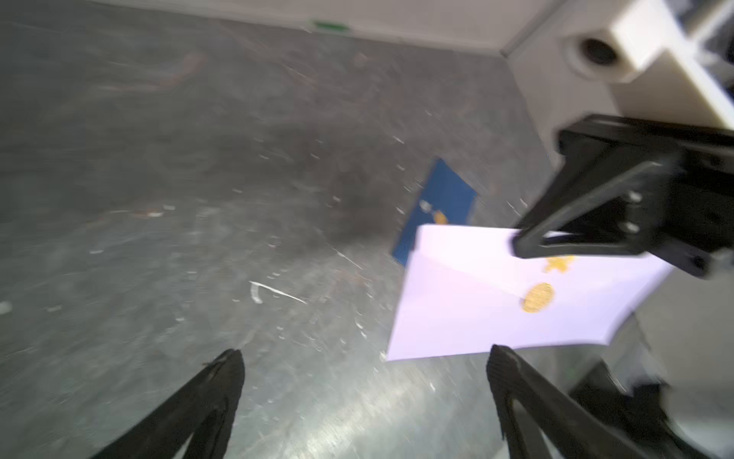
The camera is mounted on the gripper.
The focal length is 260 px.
spatial distance point x=487, y=341 to the envelope at x=496, y=313 (cm): 3
the envelope at x=496, y=313 observed depth (cm): 19
point x=360, y=223 compared to point x=548, y=262, nearer: point x=548, y=262
